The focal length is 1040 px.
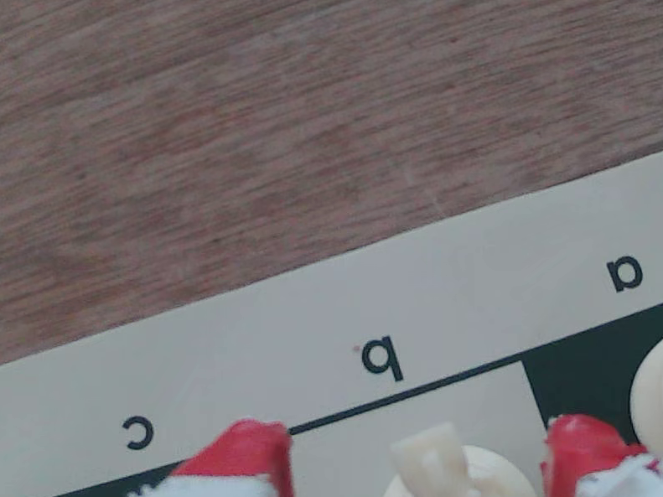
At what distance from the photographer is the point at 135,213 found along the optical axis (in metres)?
0.160

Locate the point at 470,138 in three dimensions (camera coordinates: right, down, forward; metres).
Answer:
(0.021, -0.017, 0.156)

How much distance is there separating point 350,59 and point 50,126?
0.171ft

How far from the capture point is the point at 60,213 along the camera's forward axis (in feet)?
0.533

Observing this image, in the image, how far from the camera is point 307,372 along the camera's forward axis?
14.7cm

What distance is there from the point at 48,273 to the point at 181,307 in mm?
24

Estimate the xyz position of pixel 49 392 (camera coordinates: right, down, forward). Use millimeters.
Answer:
(-44, 22, 152)

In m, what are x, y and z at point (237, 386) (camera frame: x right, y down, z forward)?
(-0.014, 0.020, 0.148)

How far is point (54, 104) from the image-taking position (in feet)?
0.555

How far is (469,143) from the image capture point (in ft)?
0.511

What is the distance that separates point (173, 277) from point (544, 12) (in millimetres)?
72

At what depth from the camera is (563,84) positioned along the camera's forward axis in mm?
157

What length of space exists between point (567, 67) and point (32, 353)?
96 millimetres

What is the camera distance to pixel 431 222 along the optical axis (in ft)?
0.501

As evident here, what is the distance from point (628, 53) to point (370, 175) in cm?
4.5

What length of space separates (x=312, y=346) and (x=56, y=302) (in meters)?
0.042

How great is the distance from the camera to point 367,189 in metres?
0.156

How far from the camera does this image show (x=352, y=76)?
16.2 cm
